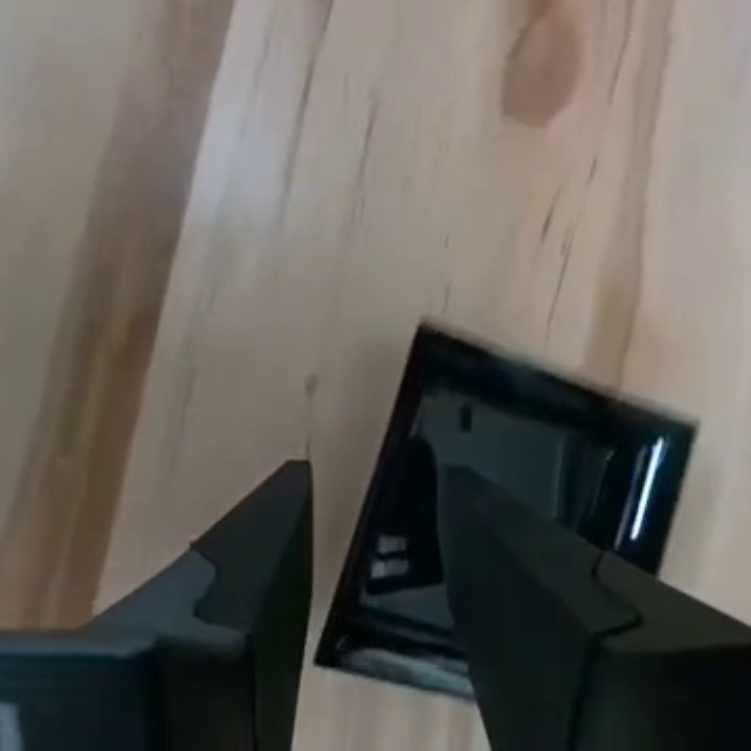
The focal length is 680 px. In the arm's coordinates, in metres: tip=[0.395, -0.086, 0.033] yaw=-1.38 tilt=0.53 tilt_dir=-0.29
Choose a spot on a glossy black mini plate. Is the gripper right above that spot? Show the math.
Glossy black mini plate: pixel (583, 451)
Spot straight below the gripper: (356, 494)
Offset right in the picture ≈ 0.046 m
Offset up in the picture ≈ 0.008 m
Picture right, in the arm's axes = (cos(yaw), sin(yaw)) = (cos(-1.38), sin(-1.38)) = (0.190, -0.982)
Picture up, in the arm's axes = (-sin(yaw), cos(yaw)) = (0.982, 0.190)
Move = offset right × picture right + offset up × picture up = 0.046 × (0.190, -0.982) + 0.008 × (0.982, 0.190) = (0.017, -0.044) m
New position = tip + move = (0.395, -0.086) + (0.017, -0.044) = (0.412, -0.130) m
Length of the move = √(0.017² + (-0.044)²) = 0.047 m
Lined up (within 0.02 m)? 0.047 ≥ 0.02, so no
